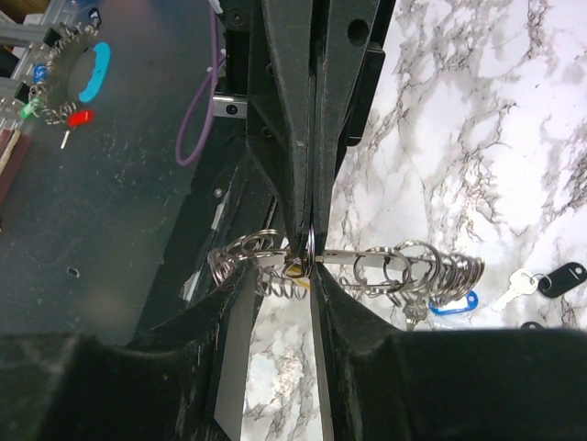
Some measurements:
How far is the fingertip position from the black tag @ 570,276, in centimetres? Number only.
34.6

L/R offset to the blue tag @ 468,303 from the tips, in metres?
0.185 to the right

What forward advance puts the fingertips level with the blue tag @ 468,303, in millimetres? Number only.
92

